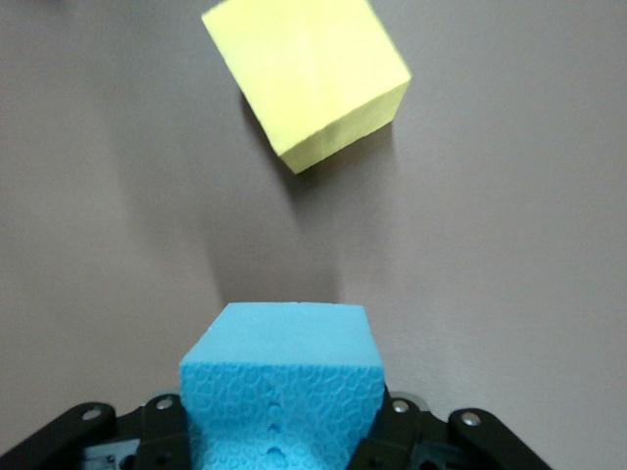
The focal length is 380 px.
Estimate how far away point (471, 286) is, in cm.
20.7
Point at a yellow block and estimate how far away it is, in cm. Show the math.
Pixel: (306, 73)
Edge pixels: (244, 96), (379, 22)
Span in pixels = √((379 − 244)² + (96 − 22)²) = 154 px
True span ≈ 5.9 cm
Depth = focal length × true span ÷ span in pixels = 380 × 5.9 ÷ 154 = 14.6 cm
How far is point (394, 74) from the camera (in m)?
0.144
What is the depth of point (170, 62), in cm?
20.9
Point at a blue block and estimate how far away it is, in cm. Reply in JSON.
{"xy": [281, 378], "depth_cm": 10.5}
